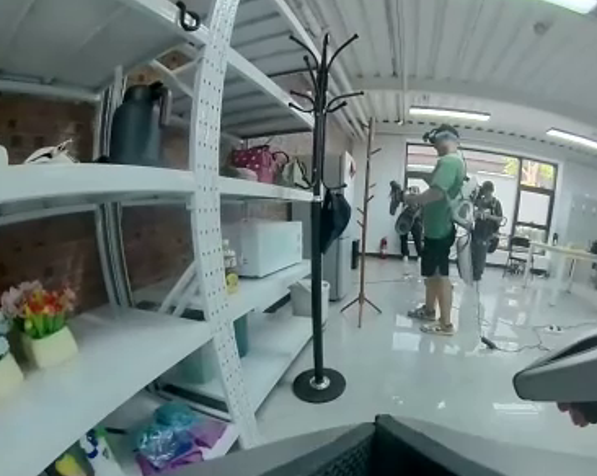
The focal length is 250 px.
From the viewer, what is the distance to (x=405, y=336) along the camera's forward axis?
5.505 ft

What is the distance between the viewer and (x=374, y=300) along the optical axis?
254.3 centimetres

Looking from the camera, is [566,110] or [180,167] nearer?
[180,167]

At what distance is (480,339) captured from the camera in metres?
1.473

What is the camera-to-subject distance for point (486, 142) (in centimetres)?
419.7

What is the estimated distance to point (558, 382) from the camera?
9.0 centimetres

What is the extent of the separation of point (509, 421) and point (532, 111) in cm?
428.9

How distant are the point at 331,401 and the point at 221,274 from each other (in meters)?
0.845

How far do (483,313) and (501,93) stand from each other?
3069 mm

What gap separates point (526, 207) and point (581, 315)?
3045 mm

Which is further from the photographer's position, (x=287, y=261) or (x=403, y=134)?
(x=403, y=134)

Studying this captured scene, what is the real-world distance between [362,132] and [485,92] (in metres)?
2.357

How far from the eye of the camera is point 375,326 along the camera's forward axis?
74.88 inches

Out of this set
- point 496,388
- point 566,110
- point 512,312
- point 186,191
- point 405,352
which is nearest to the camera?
point 186,191

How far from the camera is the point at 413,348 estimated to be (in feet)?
4.920

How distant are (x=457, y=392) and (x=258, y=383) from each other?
3.501 ft

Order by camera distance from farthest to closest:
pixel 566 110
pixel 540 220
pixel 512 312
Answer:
pixel 540 220
pixel 566 110
pixel 512 312

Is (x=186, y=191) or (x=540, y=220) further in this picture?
(x=540, y=220)

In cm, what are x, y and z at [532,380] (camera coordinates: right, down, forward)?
(17.2, 10.1, 10.8)

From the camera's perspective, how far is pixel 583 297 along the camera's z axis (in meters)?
2.224

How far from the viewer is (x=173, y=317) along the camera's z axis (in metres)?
0.790

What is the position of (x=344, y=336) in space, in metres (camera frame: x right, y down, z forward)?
(0.334, 0.750, 1.765)

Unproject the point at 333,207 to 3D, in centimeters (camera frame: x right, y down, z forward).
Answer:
(14.8, -13.4, 109.2)
